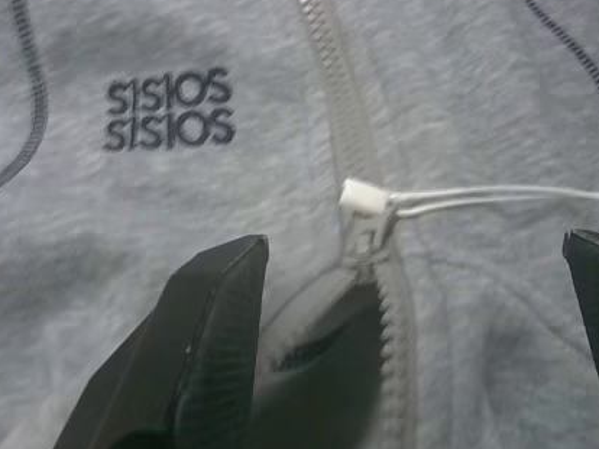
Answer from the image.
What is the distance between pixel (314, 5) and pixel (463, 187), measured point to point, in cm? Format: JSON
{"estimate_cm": 6.5}

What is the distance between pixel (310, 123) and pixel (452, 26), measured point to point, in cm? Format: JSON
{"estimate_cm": 5.1}

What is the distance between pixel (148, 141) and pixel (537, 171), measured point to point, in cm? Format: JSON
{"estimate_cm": 9.7}

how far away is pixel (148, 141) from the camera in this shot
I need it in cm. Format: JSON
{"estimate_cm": 14.3}

